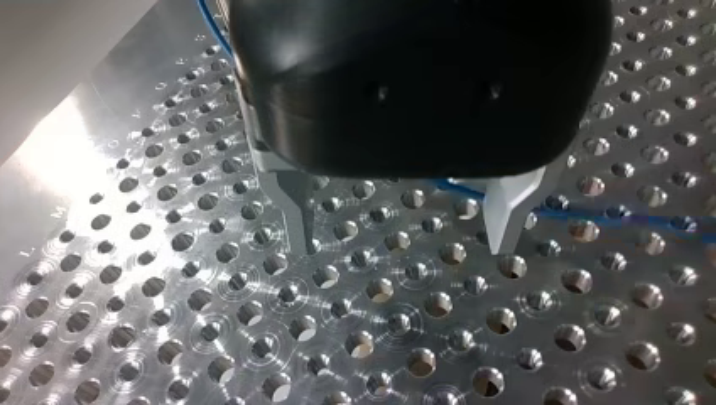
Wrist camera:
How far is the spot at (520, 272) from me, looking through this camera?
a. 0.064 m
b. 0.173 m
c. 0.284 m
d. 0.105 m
b.
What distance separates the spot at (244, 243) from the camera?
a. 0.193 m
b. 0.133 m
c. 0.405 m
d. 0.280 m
a.
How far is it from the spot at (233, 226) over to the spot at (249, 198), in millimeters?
14 mm
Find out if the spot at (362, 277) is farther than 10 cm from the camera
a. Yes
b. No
a.
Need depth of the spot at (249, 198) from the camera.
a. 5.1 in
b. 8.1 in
b.
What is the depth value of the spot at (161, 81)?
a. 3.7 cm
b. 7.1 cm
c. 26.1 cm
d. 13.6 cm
c.
